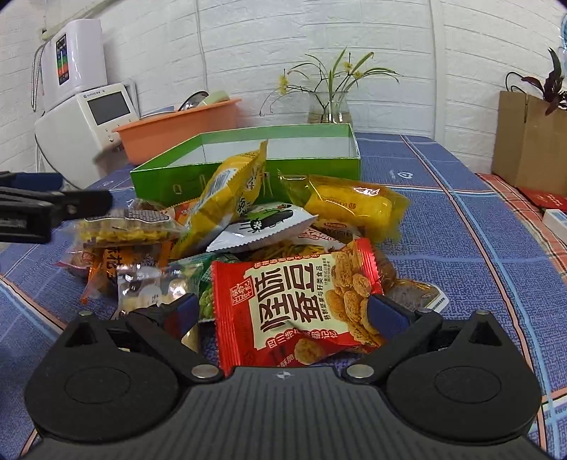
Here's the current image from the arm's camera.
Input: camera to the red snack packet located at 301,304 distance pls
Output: approx. 14.1 cm
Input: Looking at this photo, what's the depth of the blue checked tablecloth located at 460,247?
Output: approx. 21.7 cm
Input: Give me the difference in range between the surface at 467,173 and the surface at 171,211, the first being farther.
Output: approx. 11.7 cm
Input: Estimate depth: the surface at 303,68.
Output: approx. 61.0 cm
